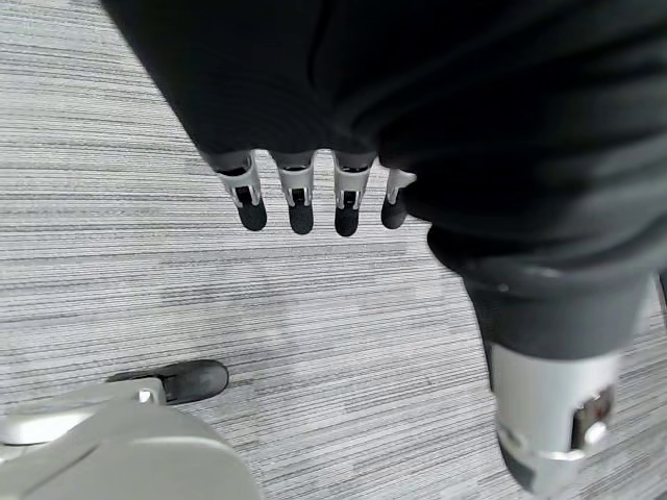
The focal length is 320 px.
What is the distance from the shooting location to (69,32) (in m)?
0.57

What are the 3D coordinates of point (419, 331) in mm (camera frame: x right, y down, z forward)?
(180, 141, 735)

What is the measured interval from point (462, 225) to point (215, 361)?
0.59 m

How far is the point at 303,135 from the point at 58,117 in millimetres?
693

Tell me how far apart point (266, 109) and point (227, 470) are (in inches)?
8.84

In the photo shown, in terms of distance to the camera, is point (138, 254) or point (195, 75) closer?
point (195, 75)

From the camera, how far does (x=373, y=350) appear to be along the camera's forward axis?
0.69 metres

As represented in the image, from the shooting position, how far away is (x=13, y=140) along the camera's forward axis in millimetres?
515

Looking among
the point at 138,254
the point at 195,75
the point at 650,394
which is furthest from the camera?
the point at 650,394

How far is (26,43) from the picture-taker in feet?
1.78

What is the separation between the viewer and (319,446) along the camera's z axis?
2.014 feet

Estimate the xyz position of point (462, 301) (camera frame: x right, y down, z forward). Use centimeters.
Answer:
(30.0, 7.8, 79.5)

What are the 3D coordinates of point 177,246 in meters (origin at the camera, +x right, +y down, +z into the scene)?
(-0.291, -0.042, 0.579)

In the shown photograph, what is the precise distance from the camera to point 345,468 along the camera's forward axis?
626 millimetres

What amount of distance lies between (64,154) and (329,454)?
0.71 m

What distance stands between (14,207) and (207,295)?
0.32 metres

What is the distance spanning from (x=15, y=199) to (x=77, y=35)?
1.058 feet

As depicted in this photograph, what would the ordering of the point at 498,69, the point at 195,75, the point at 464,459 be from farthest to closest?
the point at 464,459
the point at 195,75
the point at 498,69

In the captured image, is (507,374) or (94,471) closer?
(507,374)

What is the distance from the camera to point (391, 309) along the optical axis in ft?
2.35

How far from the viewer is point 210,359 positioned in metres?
0.56

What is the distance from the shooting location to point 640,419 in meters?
0.99

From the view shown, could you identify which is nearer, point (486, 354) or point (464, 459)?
point (486, 354)
